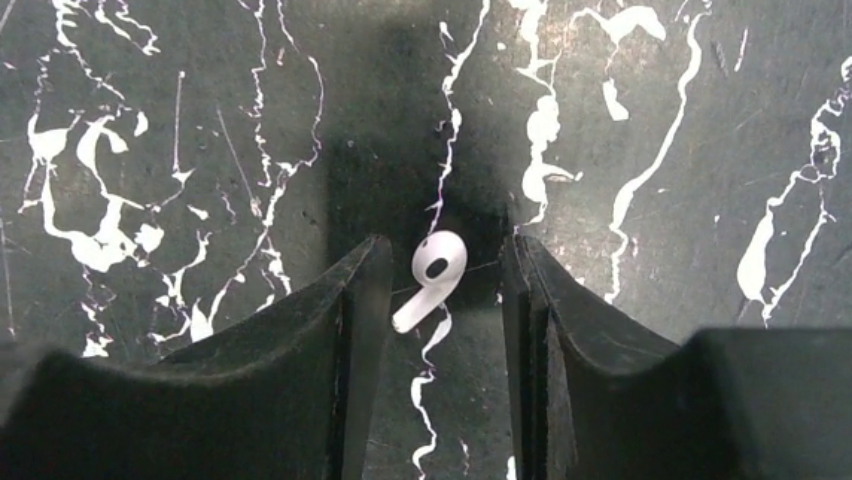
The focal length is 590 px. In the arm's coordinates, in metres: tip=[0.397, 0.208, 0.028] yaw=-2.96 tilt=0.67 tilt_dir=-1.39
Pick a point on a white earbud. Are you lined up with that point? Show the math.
White earbud: pixel (438, 264)
Going straight down, the gripper lands at: (446, 239)
Error right in the picture ≈ -0.001 m
Error up in the picture ≈ -0.007 m
Picture right, in the arm's axes = (cos(yaw), sin(yaw)) = (cos(-2.96), sin(-2.96)) = (-0.984, -0.181)
Picture up, in the arm's axes = (-sin(yaw), cos(yaw)) = (0.181, -0.984)
Move = error right × picture right + error up × picture up = -0.001 × (-0.984, -0.181) + (-0.007) × (0.181, -0.984) = (0.000, 0.007) m
Target = tip + move = (0.397, 0.208) + (0.000, 0.007) = (0.397, 0.215) m
Length of the move = √(0.000² + 0.007²) = 0.007 m
Lined up (within 0.02 m)? 0.007 < 0.02, so yes
